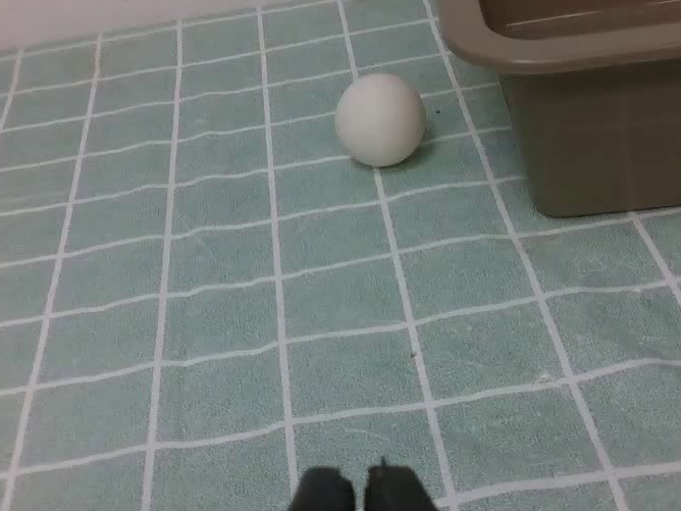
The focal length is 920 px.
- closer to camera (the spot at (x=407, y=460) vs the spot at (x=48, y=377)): spot at (x=407, y=460)
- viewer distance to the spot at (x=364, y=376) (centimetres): 31.8
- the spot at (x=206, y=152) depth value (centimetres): 44.6
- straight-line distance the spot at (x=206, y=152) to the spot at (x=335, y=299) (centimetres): 13.2
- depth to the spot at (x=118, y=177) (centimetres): 43.8
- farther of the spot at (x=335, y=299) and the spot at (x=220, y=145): spot at (x=220, y=145)
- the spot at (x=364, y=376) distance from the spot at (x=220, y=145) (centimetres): 17.5
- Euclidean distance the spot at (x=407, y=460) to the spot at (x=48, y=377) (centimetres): 14.0
